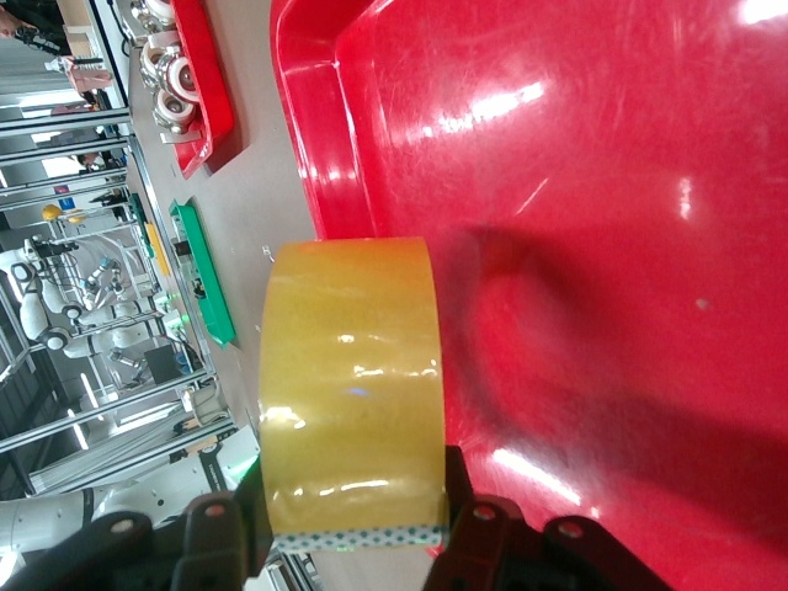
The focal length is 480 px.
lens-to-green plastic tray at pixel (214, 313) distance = 100.4 cm
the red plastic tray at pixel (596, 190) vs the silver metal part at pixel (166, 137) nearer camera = the red plastic tray
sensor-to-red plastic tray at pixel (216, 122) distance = 47.3 cm
